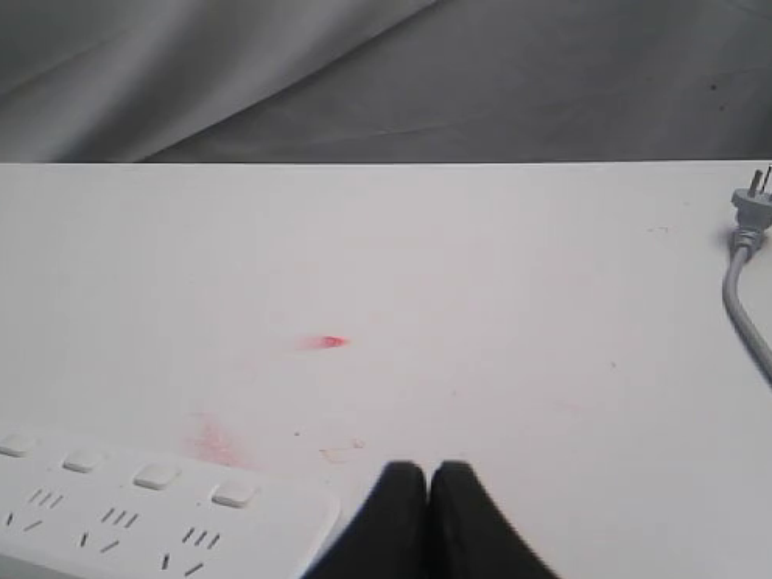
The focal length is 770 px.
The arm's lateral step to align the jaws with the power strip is 10cm left.
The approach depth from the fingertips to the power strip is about 16cm.
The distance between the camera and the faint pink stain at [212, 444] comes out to 41cm.
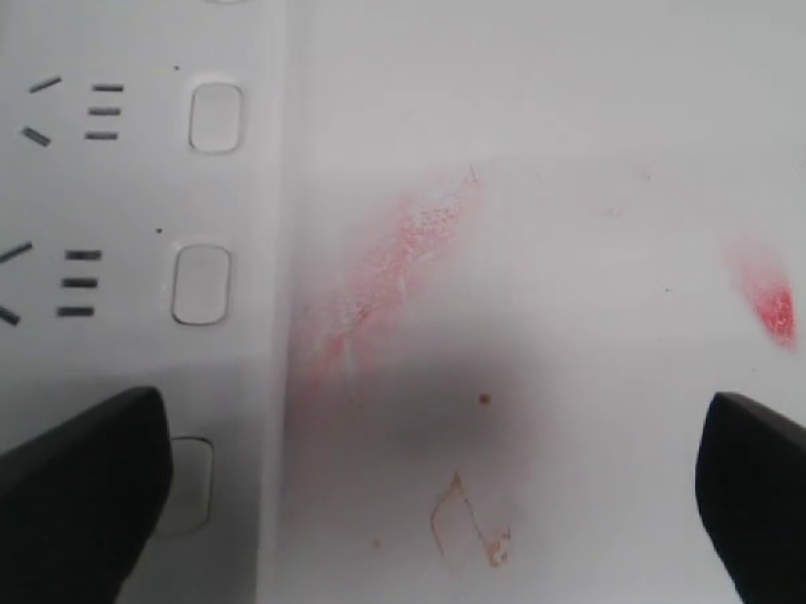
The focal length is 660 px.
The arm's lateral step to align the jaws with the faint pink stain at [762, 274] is 10cm right.
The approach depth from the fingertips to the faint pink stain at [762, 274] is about 8cm.
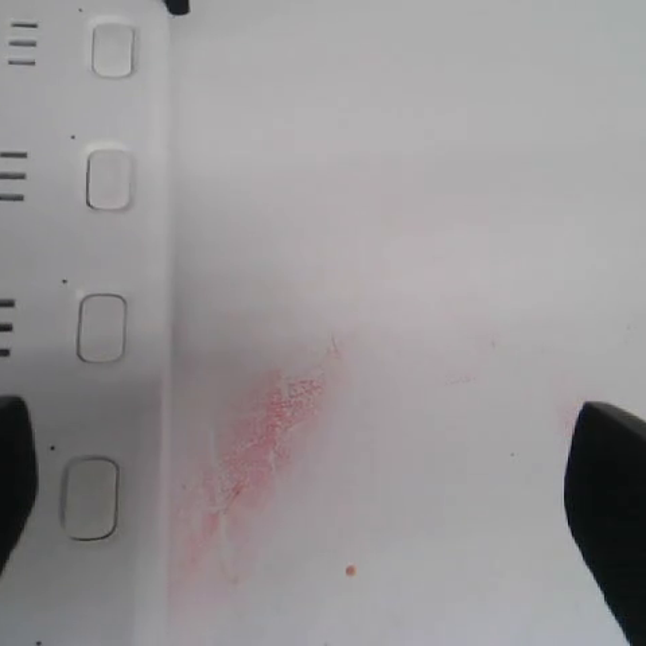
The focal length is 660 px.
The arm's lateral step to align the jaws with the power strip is 7cm left.
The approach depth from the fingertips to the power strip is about 6cm.
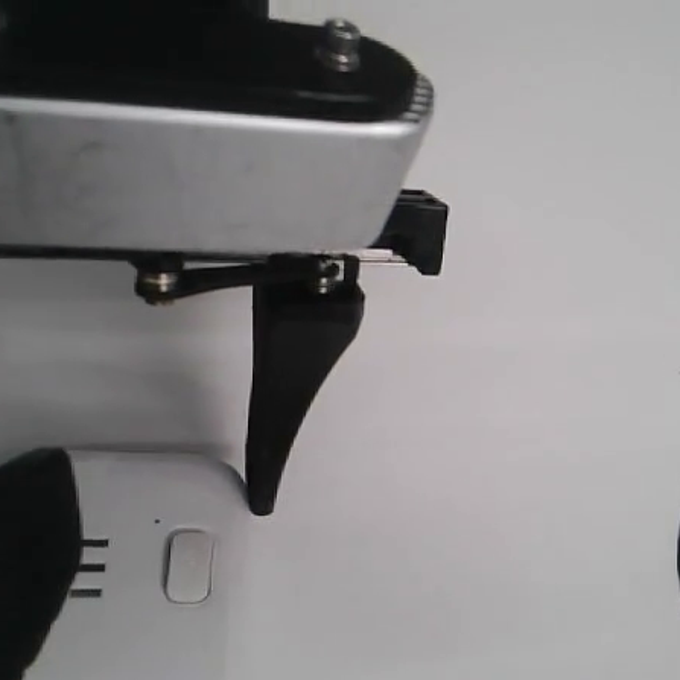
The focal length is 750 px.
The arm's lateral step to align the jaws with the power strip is 6cm left.
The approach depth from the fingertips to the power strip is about 5cm.
